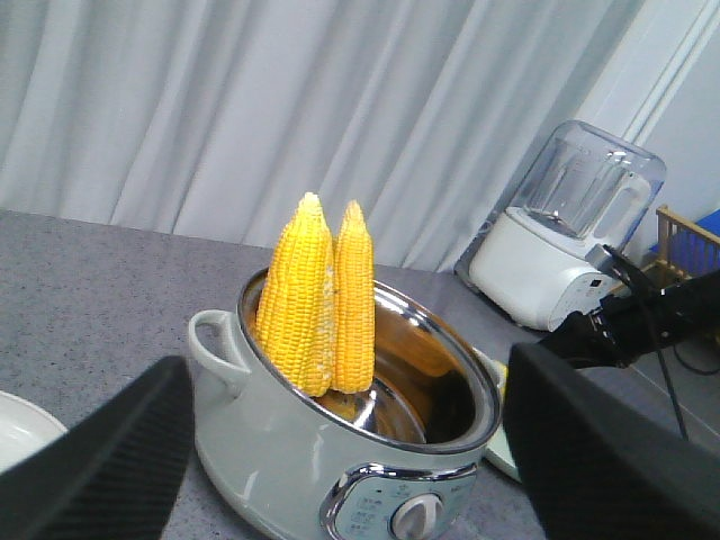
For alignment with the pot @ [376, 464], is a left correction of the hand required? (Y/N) N
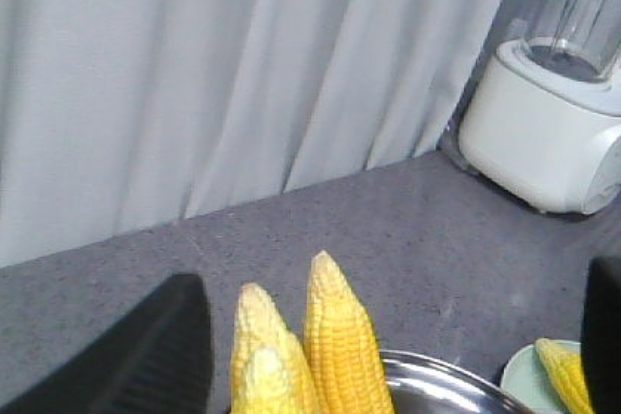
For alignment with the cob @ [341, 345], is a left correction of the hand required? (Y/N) Y
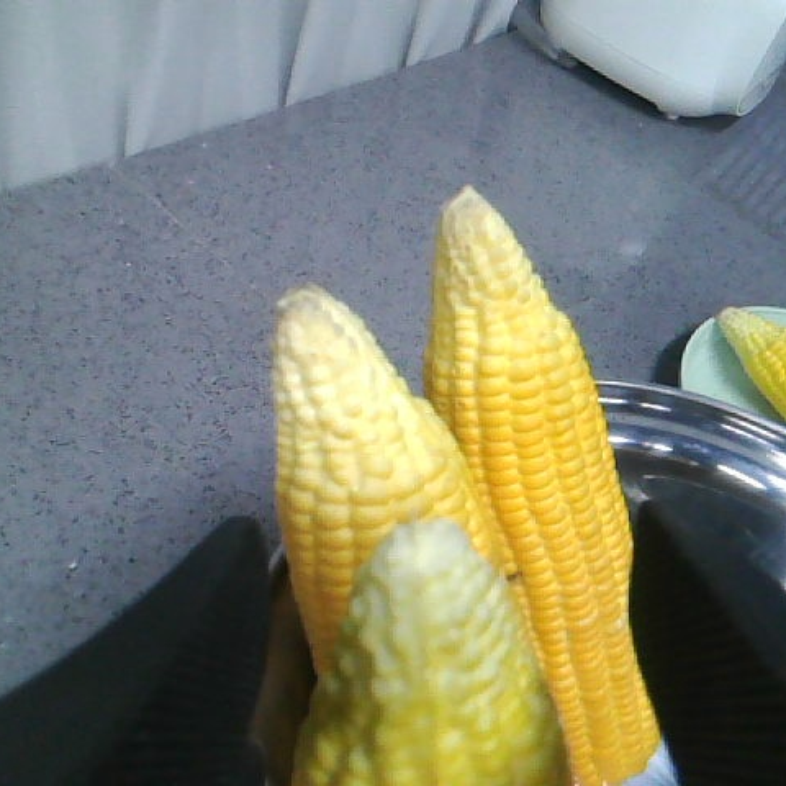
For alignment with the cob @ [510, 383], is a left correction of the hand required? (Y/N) N
